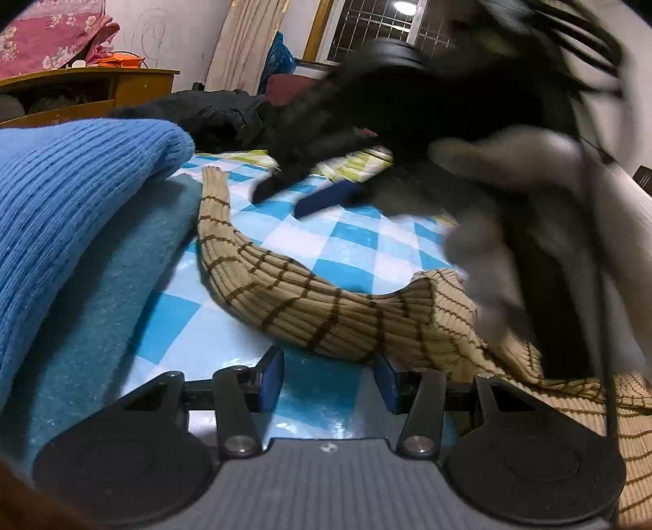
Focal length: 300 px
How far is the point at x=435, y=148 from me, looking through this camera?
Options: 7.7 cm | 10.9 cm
10.9 cm
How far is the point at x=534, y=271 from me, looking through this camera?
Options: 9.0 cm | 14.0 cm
9.0 cm
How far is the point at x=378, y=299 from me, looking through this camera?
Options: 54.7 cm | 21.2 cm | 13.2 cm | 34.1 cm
21.2 cm
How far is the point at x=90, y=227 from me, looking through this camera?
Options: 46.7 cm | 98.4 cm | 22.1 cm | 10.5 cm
10.5 cm
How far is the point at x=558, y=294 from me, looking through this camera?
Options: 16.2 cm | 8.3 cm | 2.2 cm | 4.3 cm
8.3 cm
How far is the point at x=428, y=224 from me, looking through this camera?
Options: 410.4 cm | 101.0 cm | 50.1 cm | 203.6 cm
50.1 cm
